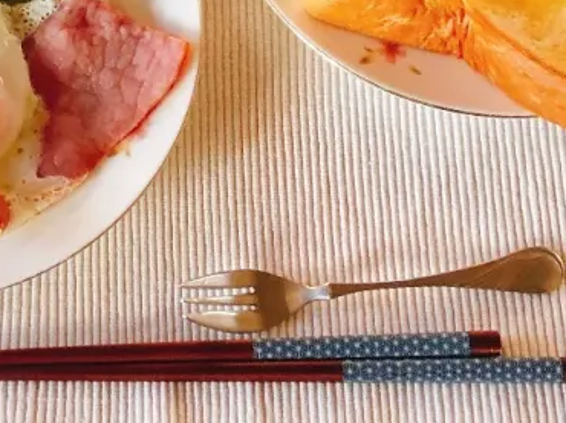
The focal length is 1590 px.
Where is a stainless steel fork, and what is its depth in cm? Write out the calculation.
Location: (292, 297)
Opposite edges: (182, 307), (562, 264)
Size in the image = √((562 − 182)² + (307 − 264)²) = 382 px
Actual size ≈ 12.0 cm
Distance = focal length × actual size ÷ size in the image = 1590 × 12.0 ÷ 382 = 49.9 cm
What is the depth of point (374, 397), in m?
0.49
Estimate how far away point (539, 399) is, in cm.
49.0
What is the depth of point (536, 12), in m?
0.49
